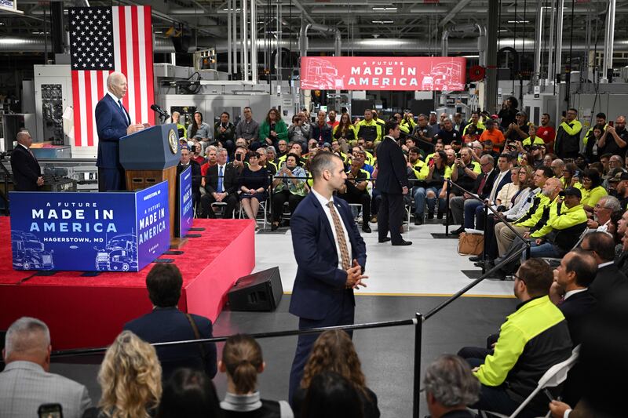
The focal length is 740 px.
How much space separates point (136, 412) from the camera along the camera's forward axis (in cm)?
325

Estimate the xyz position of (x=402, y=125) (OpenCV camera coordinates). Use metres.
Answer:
(2.40, -2.26, 20.11)

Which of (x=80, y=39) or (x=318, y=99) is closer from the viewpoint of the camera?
(x=80, y=39)

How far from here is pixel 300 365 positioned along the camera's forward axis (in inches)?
195

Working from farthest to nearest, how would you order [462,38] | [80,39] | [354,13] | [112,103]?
[462,38]
[354,13]
[80,39]
[112,103]

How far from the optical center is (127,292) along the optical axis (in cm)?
626

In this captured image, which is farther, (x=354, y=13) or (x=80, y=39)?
(x=354, y=13)

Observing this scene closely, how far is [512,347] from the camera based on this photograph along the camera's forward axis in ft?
14.1

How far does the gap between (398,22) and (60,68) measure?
2478cm

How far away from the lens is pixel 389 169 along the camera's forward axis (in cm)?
1104

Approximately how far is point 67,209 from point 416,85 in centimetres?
1285

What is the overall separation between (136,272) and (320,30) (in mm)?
28665

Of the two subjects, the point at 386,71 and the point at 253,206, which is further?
the point at 386,71

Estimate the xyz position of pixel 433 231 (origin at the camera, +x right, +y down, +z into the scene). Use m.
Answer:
(2.09, 0.40, 12.88)

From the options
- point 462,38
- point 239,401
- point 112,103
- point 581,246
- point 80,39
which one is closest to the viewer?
point 239,401

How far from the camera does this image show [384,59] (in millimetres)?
18078

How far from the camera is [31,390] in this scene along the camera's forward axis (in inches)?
132

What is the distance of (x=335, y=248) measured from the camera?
16.6 feet

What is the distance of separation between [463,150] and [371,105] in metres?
19.6

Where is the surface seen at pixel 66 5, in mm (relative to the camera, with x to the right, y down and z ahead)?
(-7949, -6550, 23719)

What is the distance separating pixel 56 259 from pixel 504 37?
128 feet

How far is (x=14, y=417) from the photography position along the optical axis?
11.0 ft

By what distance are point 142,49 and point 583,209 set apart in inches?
276
